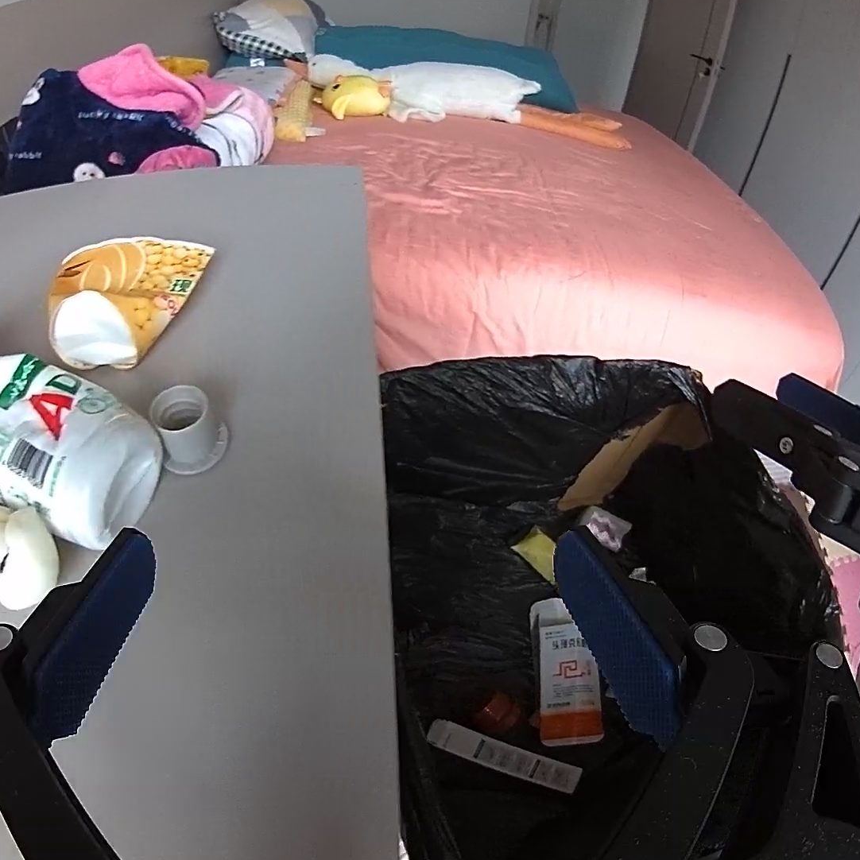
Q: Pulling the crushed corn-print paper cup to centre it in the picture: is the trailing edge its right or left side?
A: left
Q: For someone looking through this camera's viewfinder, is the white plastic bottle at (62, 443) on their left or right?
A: left
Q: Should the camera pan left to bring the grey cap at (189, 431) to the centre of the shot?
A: yes
